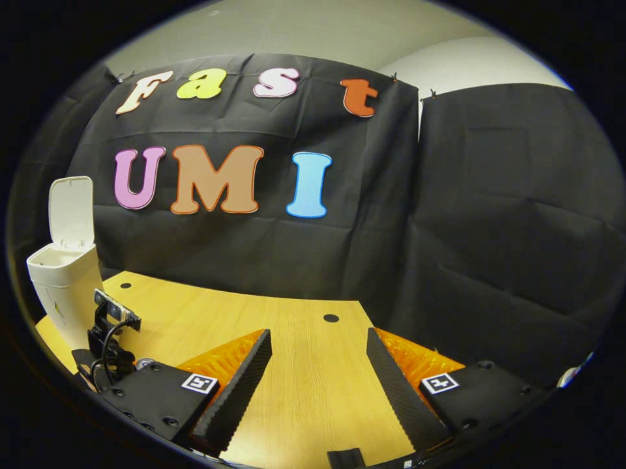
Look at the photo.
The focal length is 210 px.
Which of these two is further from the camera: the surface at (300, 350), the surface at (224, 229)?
The surface at (224, 229) is deeper.
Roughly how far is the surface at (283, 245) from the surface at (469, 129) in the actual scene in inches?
Looks like 37.1 inches.
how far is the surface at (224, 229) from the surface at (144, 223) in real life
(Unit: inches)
Roughly 14.9 inches in a straight line.
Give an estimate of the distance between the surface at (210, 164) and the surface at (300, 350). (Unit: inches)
About 30.3 inches apart.
